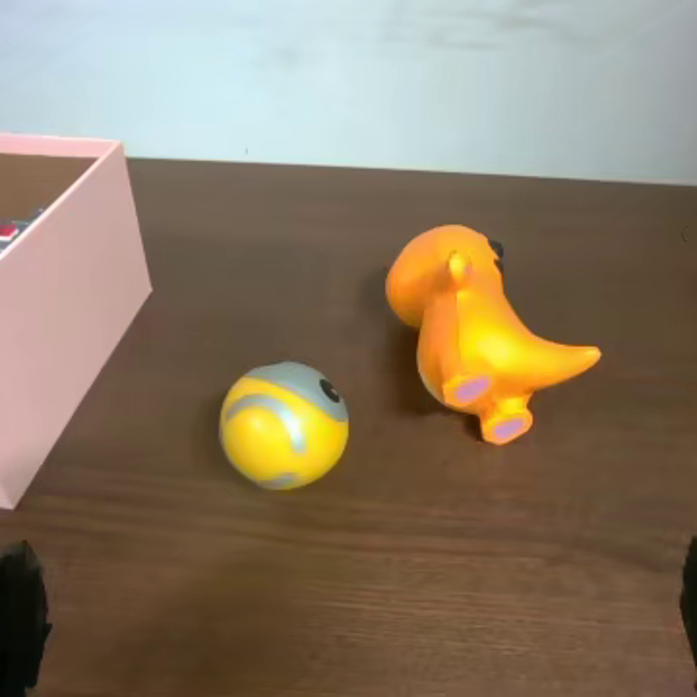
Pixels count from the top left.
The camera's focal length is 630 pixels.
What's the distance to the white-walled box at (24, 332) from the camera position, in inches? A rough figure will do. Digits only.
11
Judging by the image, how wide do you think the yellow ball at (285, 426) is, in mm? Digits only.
55
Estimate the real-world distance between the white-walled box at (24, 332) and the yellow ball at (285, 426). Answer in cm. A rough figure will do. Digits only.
13
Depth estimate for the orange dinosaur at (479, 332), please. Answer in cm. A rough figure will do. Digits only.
30
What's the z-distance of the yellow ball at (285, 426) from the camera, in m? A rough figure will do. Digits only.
0.26
